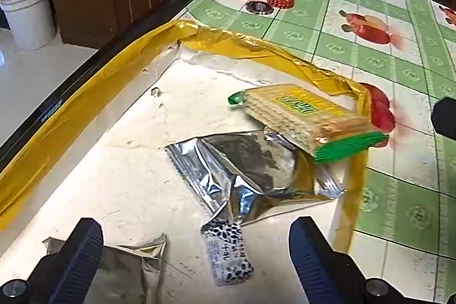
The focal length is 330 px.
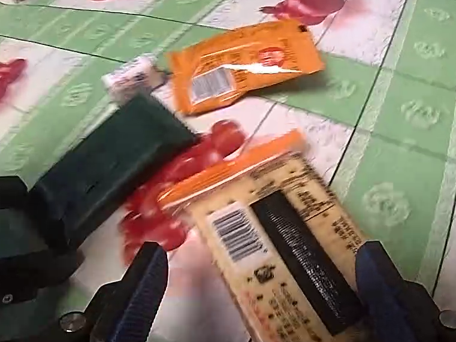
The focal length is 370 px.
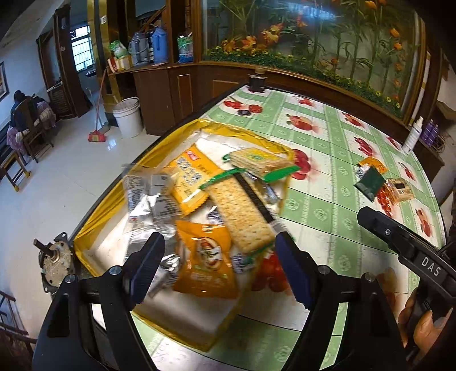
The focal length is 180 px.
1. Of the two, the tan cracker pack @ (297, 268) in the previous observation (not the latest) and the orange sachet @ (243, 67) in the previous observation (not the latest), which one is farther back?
the orange sachet
